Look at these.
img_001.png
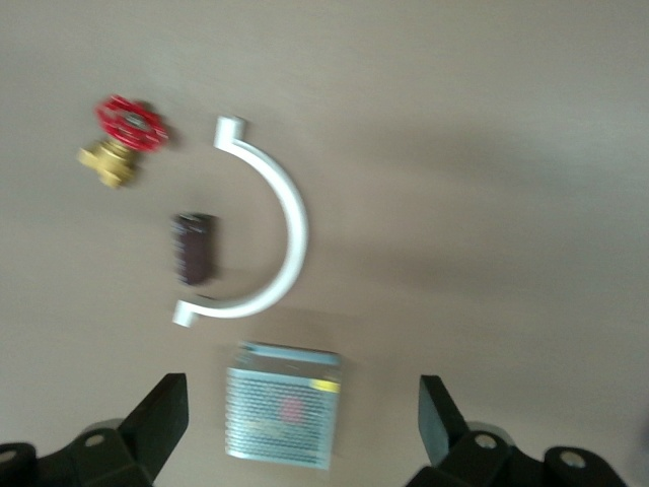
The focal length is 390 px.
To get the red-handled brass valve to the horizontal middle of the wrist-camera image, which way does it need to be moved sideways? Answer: right
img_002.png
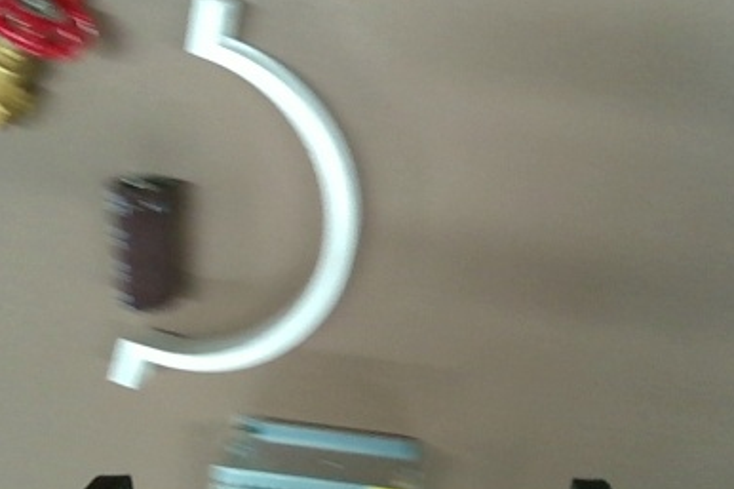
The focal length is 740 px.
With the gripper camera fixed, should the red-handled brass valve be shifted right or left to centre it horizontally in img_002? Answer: right
